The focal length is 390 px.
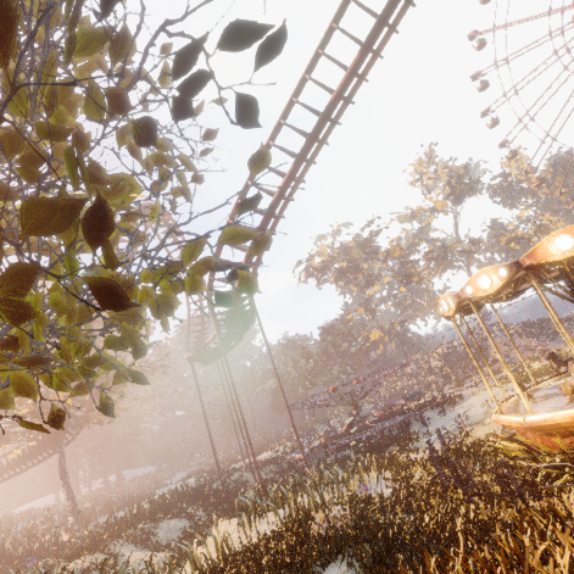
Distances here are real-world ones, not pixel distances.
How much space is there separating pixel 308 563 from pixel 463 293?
24.7ft

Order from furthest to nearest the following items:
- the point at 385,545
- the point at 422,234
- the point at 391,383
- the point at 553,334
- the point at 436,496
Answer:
1. the point at 391,383
2. the point at 422,234
3. the point at 553,334
4. the point at 436,496
5. the point at 385,545

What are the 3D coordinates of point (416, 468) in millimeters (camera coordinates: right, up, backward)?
(5182, -7134, -16036)

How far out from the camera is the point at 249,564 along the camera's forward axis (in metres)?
9.93

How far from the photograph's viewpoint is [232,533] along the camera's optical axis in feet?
43.9

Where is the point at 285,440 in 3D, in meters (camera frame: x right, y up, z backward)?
(-0.03, -17.33, -46.40)

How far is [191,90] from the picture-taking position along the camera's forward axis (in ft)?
5.48

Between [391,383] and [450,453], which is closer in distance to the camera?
[450,453]

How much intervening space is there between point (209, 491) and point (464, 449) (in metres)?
17.9

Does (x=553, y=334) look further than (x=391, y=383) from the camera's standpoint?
No

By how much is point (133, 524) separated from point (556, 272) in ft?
76.4

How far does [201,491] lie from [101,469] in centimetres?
5574

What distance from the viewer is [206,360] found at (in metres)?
28.2

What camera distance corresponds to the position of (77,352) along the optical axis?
2144 millimetres

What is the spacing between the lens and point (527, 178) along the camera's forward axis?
2704 inches

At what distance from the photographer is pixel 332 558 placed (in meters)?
8.19

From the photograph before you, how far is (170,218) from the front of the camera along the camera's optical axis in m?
35.1

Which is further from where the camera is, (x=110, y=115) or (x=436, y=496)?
(x=436, y=496)

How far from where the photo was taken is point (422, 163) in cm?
6744

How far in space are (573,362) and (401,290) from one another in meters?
49.0

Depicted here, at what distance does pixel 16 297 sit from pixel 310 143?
1413 cm

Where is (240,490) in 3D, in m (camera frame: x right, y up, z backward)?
(-3.05, -13.52, -27.62)

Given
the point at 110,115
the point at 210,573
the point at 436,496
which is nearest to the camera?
the point at 110,115
